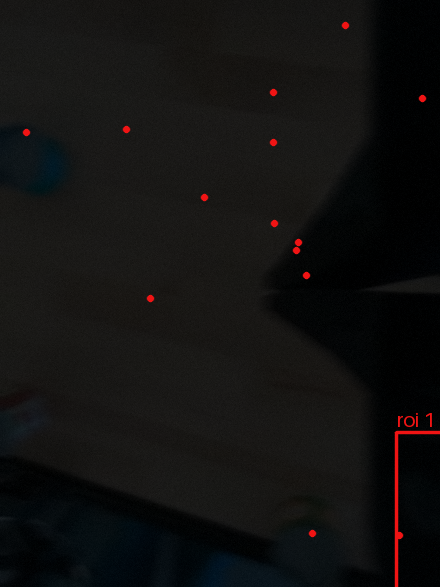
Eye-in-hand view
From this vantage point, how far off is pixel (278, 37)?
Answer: 39cm.
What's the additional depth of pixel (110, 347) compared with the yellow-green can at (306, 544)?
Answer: 9cm farther.
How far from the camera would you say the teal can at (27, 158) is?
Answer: It's roughly 41cm from the lens.
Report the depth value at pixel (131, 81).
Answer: 41cm.
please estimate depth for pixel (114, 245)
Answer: It's 43cm away.
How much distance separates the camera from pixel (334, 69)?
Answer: Approximately 38cm.
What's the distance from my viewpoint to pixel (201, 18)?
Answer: Around 40cm.
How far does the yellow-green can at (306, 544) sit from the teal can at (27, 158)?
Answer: Straight line: 46cm.
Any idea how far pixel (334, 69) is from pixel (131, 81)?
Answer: That's roughly 20cm.
